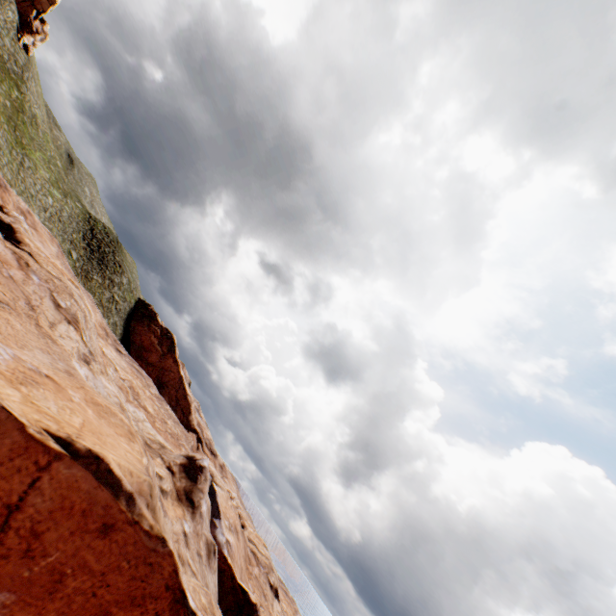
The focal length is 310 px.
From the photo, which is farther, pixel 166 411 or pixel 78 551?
pixel 166 411

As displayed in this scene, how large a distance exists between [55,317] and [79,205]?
4450cm

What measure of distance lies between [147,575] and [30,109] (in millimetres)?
63455

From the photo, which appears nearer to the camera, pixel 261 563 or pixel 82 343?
pixel 82 343

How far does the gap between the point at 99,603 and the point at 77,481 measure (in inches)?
147

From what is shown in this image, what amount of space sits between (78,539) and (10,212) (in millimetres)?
25084

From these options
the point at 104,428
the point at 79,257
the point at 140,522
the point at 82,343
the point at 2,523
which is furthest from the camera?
the point at 79,257

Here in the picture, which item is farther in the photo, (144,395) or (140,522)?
(144,395)

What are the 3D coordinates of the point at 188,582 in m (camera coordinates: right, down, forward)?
(-5.95, 13.64, 15.29)

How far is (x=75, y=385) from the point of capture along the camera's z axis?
12.7 m

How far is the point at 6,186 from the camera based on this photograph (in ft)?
96.0

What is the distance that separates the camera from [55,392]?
1076cm

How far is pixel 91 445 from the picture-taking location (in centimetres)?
937

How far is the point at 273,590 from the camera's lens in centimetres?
3672

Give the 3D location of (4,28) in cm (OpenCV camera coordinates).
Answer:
(-4412, -4062, 4475)

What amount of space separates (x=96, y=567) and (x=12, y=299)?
13.1 m

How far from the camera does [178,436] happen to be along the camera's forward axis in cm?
3341

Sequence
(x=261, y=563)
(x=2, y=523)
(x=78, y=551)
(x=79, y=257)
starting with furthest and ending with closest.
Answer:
(x=79, y=257) > (x=261, y=563) > (x=78, y=551) > (x=2, y=523)

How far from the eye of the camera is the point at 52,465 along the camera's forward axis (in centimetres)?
804

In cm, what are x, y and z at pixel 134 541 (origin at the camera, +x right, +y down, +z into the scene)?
(-519, 697, 920)

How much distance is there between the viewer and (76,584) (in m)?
8.36

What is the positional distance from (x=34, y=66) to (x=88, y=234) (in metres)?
34.5

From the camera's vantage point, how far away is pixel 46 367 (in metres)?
12.2
